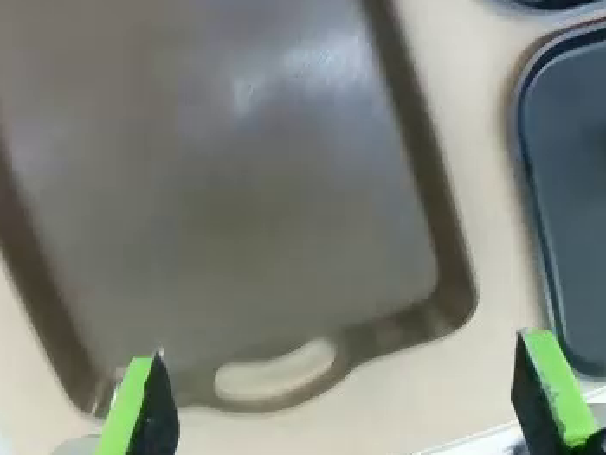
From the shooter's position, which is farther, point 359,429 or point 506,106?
point 359,429

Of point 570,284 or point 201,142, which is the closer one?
point 201,142

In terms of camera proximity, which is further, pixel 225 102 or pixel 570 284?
pixel 570 284

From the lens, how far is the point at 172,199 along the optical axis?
1.282 ft

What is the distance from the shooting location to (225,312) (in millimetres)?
414

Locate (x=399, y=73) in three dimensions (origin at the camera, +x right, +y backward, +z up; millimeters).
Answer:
(58, -367, 92)

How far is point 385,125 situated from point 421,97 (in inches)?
1.17

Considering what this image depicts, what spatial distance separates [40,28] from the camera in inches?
14.00

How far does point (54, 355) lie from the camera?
402mm

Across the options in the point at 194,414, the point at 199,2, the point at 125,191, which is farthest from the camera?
the point at 194,414

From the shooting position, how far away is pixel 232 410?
1.332 feet

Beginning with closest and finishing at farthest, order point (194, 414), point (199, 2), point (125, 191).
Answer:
point (199, 2), point (125, 191), point (194, 414)

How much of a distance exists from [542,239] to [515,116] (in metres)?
0.087

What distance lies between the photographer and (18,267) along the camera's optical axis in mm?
383

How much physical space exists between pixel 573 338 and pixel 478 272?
0.099 metres

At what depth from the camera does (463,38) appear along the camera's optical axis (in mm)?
365

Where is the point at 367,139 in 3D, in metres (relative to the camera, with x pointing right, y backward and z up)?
(0.040, -0.381, 0.054)

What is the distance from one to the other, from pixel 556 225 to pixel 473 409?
14.9 centimetres

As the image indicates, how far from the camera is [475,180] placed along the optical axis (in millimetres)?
392

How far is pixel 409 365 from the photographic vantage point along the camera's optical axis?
429 millimetres

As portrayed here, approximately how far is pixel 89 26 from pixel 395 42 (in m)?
0.188

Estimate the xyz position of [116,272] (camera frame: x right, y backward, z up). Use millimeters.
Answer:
(-124, -405, -31)

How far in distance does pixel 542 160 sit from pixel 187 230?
235 mm
